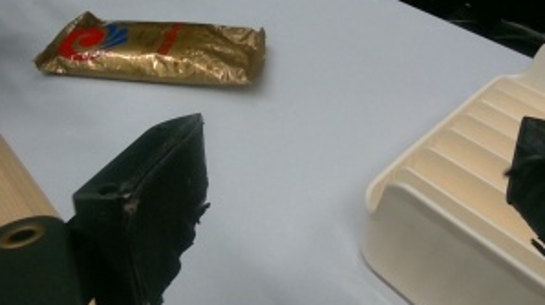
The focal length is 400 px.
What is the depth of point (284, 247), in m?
0.250
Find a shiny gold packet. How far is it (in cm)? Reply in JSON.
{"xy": [139, 52], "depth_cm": 35.6}
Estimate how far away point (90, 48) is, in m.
0.354
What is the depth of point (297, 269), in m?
0.239
